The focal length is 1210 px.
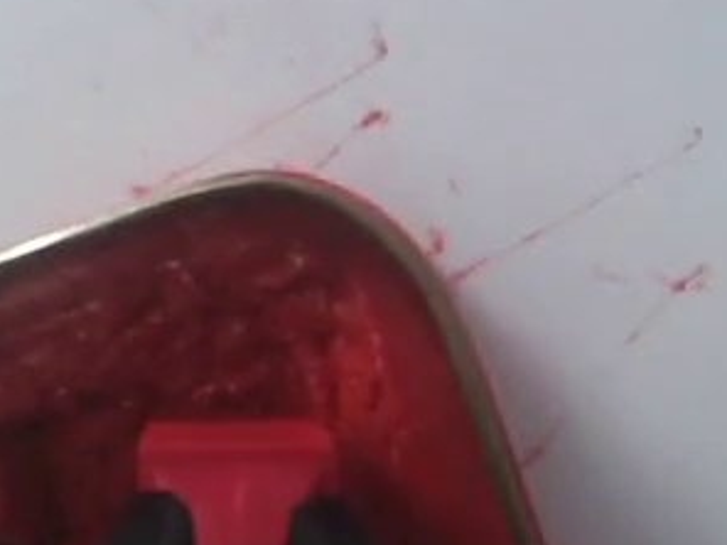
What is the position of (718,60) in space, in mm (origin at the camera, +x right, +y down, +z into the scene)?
(42, -25, 152)

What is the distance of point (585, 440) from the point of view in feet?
0.521

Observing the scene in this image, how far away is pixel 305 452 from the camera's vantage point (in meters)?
0.121

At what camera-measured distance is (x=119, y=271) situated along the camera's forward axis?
0.489 ft

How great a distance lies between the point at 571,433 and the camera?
0.159 meters

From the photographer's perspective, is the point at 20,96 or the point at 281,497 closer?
the point at 281,497

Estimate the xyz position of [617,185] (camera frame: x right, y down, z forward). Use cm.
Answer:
(3.1, -1.1, 15.5)

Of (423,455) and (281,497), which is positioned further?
(423,455)

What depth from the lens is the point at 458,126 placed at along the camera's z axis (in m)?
0.156

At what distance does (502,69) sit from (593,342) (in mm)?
36

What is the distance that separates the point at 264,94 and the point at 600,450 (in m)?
0.063

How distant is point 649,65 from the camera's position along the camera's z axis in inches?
6.03

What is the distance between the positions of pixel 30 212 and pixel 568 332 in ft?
0.241

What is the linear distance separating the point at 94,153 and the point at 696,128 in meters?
0.076

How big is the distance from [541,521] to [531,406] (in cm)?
1.5

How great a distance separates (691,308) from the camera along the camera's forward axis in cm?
15.6

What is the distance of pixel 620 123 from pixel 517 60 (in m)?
0.015

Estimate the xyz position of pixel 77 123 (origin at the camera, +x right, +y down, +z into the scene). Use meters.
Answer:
(-0.039, -0.020, 0.161)

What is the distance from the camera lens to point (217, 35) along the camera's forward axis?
15.8 cm

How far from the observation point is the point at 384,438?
0.480 ft
